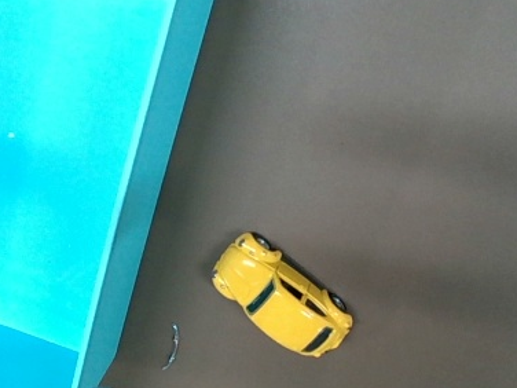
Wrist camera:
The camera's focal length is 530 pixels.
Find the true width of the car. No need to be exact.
About 0.05 m.

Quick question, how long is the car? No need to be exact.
About 0.11 m.

